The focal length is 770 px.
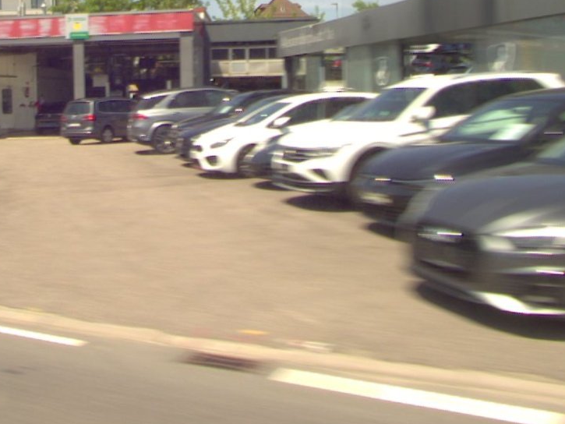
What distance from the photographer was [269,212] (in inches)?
426

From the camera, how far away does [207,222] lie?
10007 millimetres

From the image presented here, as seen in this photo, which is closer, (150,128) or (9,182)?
(9,182)

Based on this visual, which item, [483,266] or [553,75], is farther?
[553,75]

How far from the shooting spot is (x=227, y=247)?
8.40 metres

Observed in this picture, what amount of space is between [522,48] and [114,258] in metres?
9.34

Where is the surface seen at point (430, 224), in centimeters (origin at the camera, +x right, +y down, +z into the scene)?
(109, 7, 628)

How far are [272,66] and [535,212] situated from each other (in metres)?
31.3

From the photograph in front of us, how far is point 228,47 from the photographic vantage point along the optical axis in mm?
36063

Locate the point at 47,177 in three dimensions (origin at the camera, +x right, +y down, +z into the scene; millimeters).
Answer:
(-5099, -676, 16095)

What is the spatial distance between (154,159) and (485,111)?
1201 cm

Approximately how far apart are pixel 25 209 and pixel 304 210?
4.24 m

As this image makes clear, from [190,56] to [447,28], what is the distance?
17.0 metres

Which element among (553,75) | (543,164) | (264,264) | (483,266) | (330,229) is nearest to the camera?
(483,266)

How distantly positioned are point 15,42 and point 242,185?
21146 millimetres

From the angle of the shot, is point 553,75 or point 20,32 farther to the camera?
point 20,32

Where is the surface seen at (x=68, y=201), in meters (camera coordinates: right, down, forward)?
(-3.48, -0.13, 12.18)

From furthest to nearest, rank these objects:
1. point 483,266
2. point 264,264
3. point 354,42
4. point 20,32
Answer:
point 20,32 > point 354,42 > point 264,264 > point 483,266

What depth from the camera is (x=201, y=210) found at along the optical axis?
11.2m

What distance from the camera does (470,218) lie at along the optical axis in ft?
19.4

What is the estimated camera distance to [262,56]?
36186mm

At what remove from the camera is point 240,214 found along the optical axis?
1071 centimetres

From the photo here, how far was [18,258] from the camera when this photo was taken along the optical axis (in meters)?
7.87
